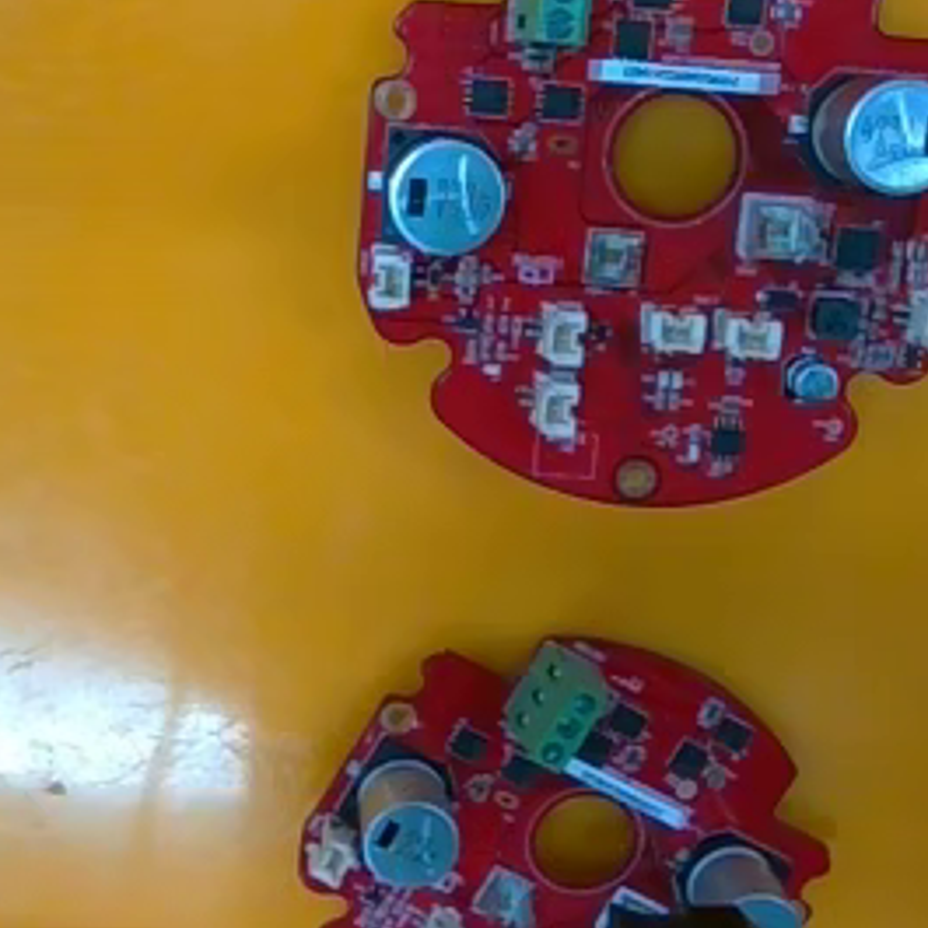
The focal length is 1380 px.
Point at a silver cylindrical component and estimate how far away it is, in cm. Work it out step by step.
Location: (877, 134)
Edge pixels: (889, 78), (889, 194)
Apparent size = 194 − 78 = 116 px
True size ≈ 1.6 cm
Depth = focal length × true size / apparent size = 1380 × 1.6 / 116 = 19.0 cm
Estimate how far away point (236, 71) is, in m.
0.210
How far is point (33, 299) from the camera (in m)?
0.224
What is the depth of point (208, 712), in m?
0.249
